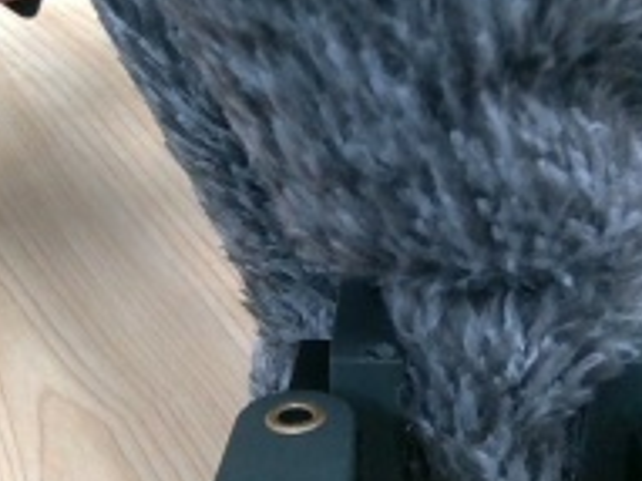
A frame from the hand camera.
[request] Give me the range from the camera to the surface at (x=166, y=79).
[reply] About 85 mm
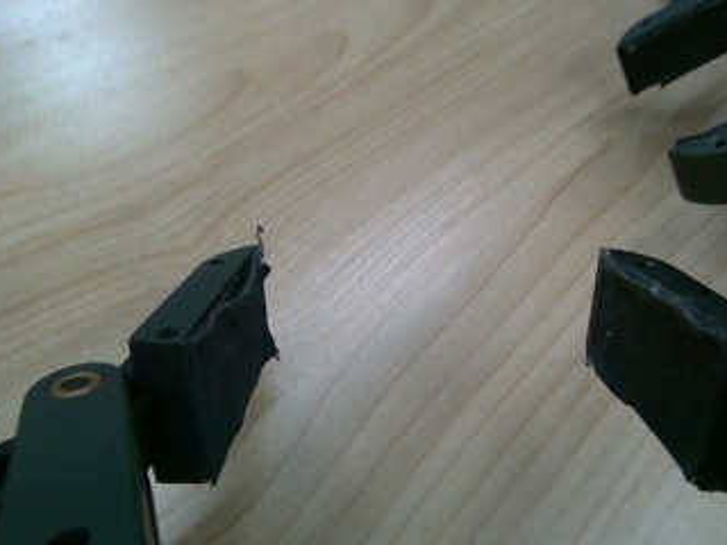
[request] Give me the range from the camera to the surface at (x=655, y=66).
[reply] About 164 mm
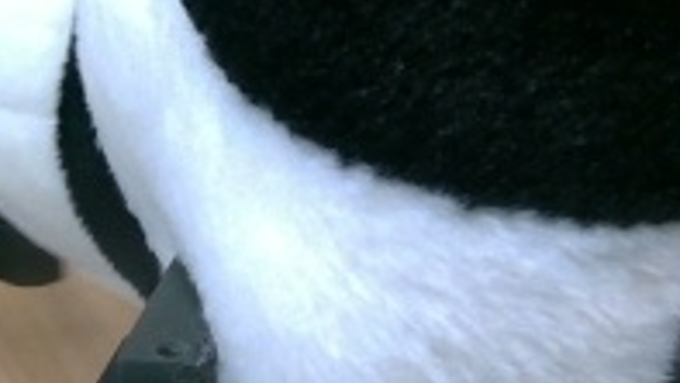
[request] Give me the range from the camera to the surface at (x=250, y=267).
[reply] About 87 mm
